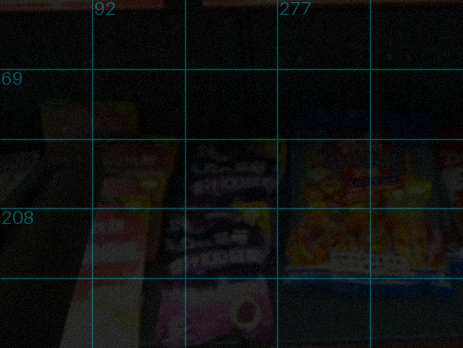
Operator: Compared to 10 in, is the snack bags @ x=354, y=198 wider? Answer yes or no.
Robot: No
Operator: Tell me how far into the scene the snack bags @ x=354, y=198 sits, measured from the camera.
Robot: ~25.7 in
